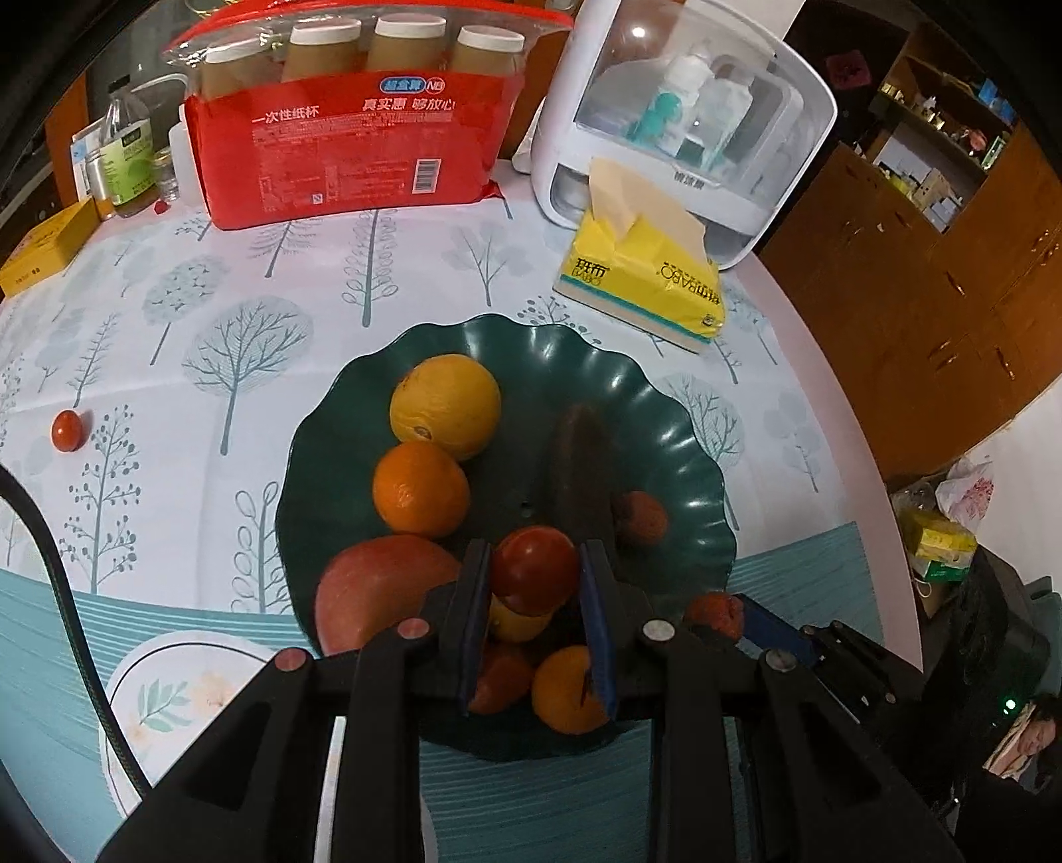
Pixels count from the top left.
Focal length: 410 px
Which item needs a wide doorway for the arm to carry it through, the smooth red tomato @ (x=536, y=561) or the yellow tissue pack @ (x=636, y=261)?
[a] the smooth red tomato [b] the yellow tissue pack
b
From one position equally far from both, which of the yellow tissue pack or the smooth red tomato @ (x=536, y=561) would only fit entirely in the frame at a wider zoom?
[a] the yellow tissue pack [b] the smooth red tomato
a
